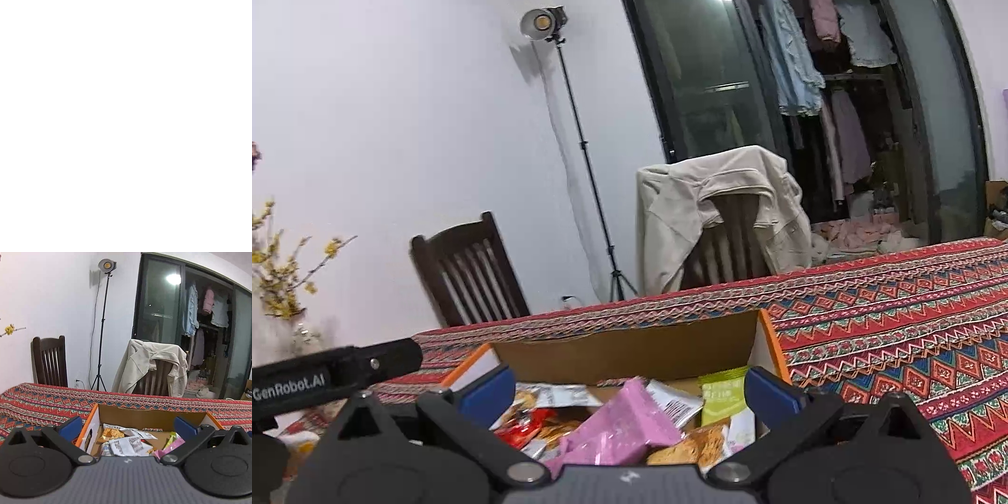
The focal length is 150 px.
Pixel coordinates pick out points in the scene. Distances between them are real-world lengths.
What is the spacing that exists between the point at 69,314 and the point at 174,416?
115.2 cm

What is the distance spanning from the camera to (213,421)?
33.2 centimetres

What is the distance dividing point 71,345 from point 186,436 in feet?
4.25

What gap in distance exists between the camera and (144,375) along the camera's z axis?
3.776 feet

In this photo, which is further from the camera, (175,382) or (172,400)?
(175,382)

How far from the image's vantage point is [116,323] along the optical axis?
5.631ft

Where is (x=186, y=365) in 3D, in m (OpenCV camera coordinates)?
(0.510, -0.108, 1.150)

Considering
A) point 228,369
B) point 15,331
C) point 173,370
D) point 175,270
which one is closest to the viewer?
point 15,331

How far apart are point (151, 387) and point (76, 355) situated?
79.1 cm

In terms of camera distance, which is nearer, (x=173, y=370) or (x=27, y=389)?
(x=27, y=389)

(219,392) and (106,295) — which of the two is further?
(219,392)

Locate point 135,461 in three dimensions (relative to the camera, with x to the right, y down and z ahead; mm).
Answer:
(4, 38, 58)

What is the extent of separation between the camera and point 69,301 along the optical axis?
41.02 inches

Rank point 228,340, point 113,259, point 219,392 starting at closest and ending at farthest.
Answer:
point 113,259, point 219,392, point 228,340

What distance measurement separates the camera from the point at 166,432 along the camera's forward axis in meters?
0.39

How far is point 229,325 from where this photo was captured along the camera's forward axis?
239.2 centimetres

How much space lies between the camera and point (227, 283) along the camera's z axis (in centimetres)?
165.9

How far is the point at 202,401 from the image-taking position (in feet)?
2.04

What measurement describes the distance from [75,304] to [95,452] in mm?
1277

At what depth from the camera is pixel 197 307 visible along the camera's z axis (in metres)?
2.21

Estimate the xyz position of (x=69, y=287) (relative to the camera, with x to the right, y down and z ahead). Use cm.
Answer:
(-47.7, -75.7, 97.5)

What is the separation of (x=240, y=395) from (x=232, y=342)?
104.8 cm

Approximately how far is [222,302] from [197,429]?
335.8 centimetres
